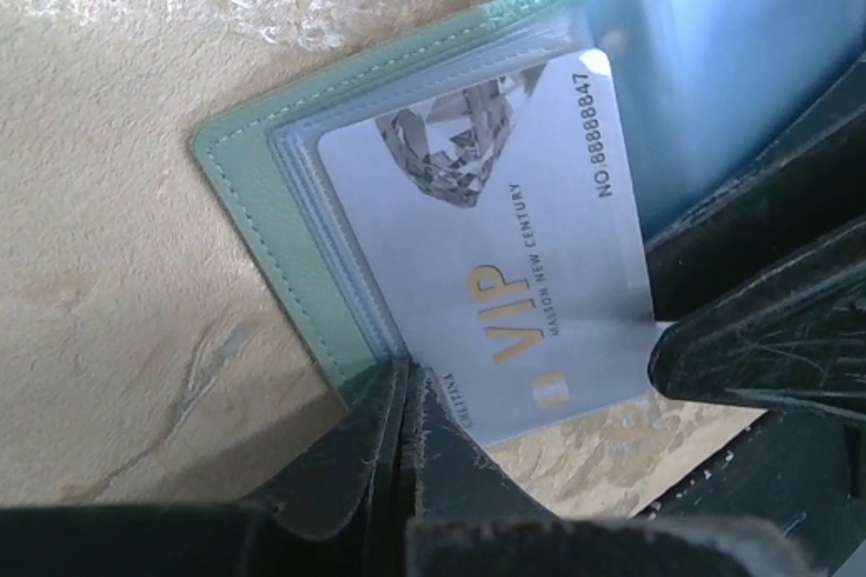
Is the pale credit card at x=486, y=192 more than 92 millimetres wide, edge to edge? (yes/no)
no

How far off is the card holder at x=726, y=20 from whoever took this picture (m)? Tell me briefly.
The card holder at x=726, y=20 lies at roughly 0.130 metres from the camera.

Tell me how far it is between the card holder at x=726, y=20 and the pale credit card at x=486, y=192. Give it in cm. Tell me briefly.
The card holder at x=726, y=20 and the pale credit card at x=486, y=192 are 6.0 centimetres apart.

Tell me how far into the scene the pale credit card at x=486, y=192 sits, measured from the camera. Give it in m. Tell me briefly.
The depth of the pale credit card at x=486, y=192 is 0.131 metres.

